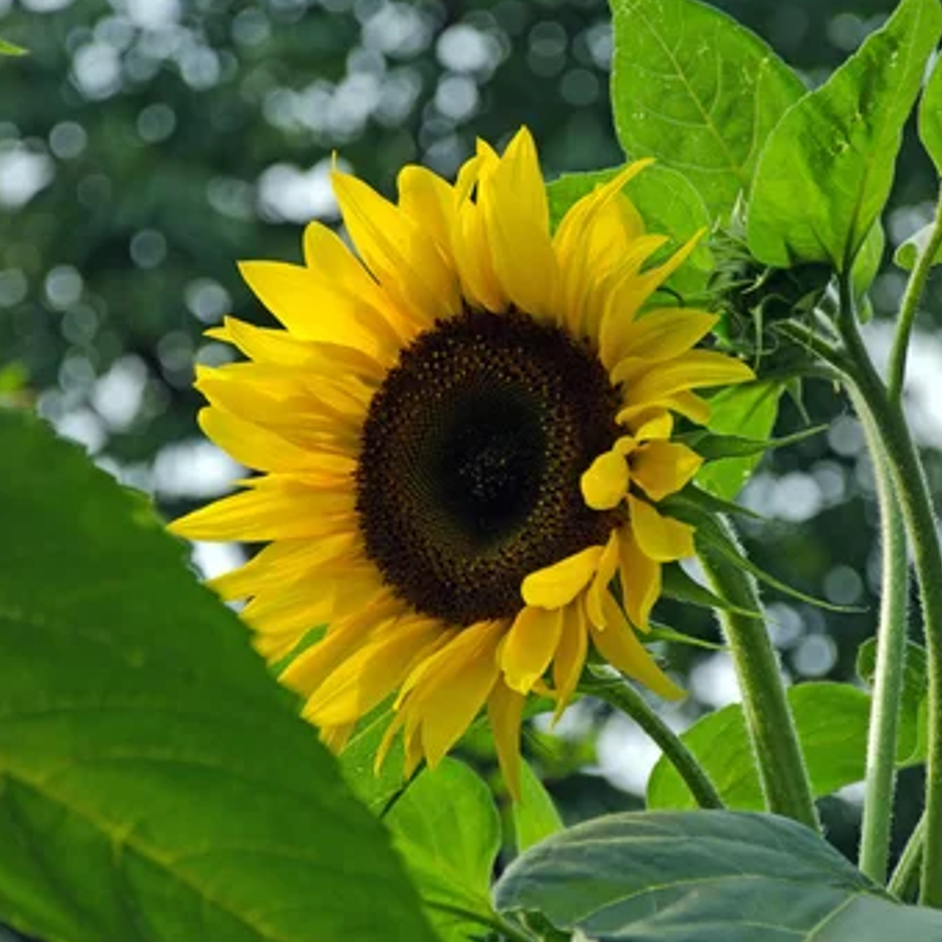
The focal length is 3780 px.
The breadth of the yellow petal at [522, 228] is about 1.8 cm.
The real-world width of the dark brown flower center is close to 9.7 cm.
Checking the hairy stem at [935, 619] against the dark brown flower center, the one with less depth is the hairy stem.
